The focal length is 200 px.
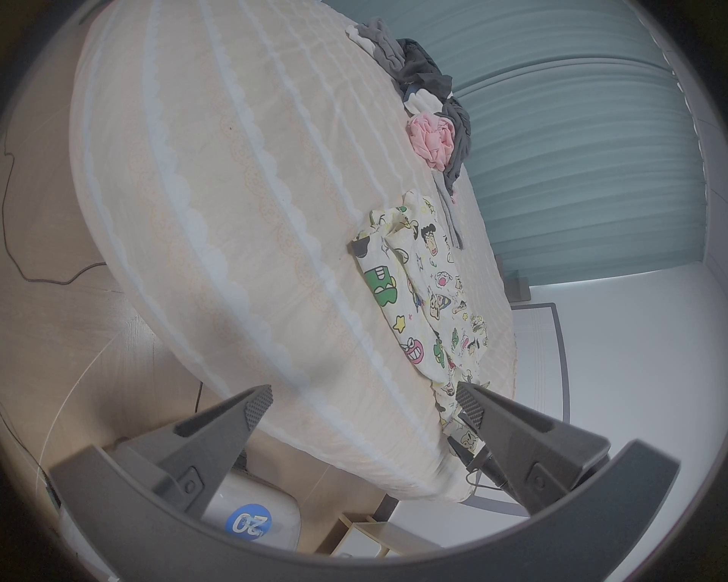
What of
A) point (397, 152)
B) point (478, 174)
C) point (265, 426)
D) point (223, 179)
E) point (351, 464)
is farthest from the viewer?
point (478, 174)

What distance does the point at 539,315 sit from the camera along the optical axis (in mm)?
1265

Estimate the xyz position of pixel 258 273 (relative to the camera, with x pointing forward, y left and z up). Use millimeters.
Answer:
(137, 79, 13)

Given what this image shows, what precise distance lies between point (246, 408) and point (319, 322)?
0.108m

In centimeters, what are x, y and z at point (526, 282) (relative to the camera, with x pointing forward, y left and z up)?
(152.3, -153.4, 8.4)

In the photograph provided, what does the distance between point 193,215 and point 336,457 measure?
0.314m

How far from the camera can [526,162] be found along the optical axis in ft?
3.240

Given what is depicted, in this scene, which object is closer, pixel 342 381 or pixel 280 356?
pixel 280 356

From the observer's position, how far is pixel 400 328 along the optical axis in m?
0.242

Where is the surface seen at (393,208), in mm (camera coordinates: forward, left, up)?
(276, -44, 122)

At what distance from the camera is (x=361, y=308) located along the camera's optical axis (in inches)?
8.25

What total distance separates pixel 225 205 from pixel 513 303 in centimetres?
197.0

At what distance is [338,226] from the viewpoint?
19.8 centimetres

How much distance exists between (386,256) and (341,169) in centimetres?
11.9

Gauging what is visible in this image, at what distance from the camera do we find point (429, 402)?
1.021 feet

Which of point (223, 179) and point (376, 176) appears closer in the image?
point (223, 179)

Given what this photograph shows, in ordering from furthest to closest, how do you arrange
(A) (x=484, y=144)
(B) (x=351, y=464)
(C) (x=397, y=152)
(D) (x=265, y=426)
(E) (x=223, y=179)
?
(A) (x=484, y=144)
(C) (x=397, y=152)
(B) (x=351, y=464)
(D) (x=265, y=426)
(E) (x=223, y=179)

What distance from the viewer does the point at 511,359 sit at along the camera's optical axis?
2.767 feet

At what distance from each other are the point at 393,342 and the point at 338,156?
24.2 centimetres

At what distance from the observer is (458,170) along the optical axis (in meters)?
0.541

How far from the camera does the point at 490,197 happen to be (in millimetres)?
1301

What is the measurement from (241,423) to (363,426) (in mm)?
181

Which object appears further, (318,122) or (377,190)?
(377,190)
